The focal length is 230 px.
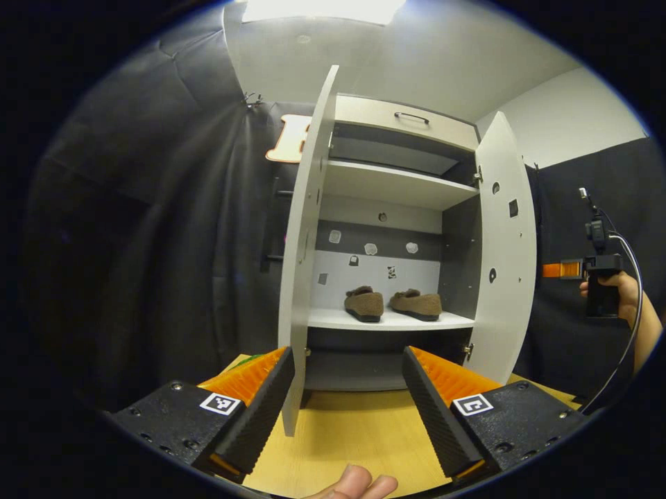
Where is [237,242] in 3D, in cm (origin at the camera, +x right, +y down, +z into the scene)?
(-37.5, -3.3, 81.5)

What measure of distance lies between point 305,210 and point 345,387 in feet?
1.681

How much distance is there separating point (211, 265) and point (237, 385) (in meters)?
0.762

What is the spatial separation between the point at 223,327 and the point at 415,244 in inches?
32.16

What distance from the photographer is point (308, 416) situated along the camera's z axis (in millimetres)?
418

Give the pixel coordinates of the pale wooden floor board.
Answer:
[350, 436]

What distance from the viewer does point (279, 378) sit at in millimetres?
106

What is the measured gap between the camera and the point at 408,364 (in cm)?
11.8

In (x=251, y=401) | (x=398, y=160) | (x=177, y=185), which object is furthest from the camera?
(x=398, y=160)

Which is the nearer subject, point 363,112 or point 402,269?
point 363,112

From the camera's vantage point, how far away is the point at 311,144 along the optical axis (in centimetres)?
26.1

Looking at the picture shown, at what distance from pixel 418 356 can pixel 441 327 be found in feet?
1.510

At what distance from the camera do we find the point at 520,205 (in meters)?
0.362

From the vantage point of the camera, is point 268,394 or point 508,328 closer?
point 268,394

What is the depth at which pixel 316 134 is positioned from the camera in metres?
0.263

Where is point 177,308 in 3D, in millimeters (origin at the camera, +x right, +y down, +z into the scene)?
(-502, 210, 561)

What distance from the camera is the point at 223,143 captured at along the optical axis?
0.730m

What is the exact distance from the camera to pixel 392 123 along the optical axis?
0.550 meters

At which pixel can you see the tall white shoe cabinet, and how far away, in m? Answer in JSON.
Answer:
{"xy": [392, 187], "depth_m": 0.646}
